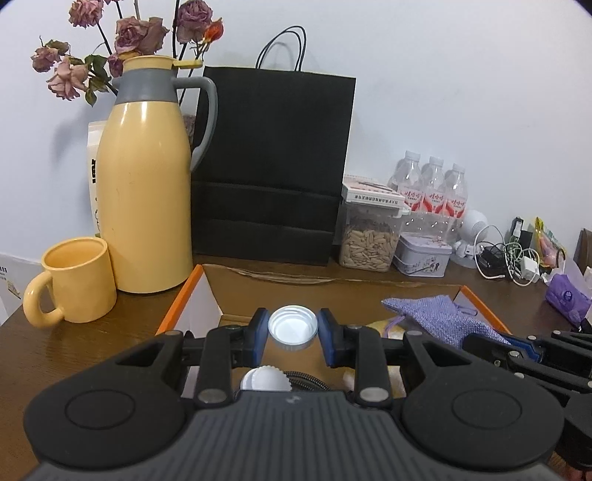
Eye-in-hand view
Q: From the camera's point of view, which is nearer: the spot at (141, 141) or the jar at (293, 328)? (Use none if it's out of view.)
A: The jar at (293, 328).
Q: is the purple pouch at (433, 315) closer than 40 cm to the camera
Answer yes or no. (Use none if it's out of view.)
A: Yes.
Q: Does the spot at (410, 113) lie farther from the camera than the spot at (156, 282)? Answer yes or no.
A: Yes.
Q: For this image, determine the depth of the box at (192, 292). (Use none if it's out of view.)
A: 24.8 cm.
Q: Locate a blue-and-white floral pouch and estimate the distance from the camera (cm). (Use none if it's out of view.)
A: none
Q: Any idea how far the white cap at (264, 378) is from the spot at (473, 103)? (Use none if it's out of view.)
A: 68.9 cm.
